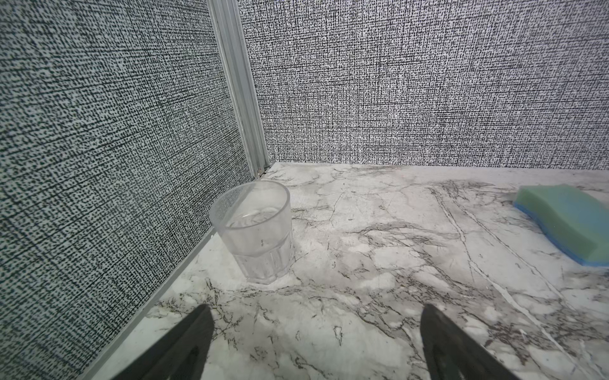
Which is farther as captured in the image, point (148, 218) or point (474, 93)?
point (474, 93)

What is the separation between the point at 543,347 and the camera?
17.7 centimetres

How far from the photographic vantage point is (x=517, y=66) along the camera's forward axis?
1.205 feet

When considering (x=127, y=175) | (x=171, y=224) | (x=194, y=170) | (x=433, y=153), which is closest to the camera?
(x=127, y=175)

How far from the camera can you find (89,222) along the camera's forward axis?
9.36 inches

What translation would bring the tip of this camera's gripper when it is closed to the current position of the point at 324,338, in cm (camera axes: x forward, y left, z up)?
(10.4, -1.1, -7.3)

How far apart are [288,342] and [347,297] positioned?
0.233 ft

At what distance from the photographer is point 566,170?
38.1 cm

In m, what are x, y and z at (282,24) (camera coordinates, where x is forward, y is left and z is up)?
(0.411, 0.061, 0.308)

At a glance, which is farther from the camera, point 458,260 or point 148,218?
point 148,218

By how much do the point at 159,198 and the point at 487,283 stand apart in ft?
1.42

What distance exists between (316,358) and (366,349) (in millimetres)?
45

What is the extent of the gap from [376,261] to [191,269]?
0.771ft

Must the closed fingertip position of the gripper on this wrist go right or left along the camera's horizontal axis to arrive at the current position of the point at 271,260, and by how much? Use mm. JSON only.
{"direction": "left", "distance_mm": 45}

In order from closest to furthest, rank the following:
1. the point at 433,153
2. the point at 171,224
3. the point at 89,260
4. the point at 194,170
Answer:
the point at 89,260, the point at 171,224, the point at 194,170, the point at 433,153

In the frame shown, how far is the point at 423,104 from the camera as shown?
428 millimetres

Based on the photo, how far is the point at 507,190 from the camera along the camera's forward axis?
1.146ft

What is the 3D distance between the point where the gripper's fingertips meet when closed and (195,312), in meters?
0.05

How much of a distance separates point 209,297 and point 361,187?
0.940ft

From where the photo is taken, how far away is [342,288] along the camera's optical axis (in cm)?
23.7

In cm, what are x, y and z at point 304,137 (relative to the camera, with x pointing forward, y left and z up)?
(51.8, 2.3, 13.1)

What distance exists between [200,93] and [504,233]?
1.685 feet

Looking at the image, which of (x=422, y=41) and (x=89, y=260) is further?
(x=422, y=41)

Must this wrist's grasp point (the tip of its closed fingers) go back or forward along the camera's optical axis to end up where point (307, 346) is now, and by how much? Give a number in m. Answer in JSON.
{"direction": "forward", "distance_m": 0.099}

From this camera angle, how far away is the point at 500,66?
0.37 meters

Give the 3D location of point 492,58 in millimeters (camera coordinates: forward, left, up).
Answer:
(370, -309, 224)

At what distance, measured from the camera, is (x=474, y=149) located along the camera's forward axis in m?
0.44
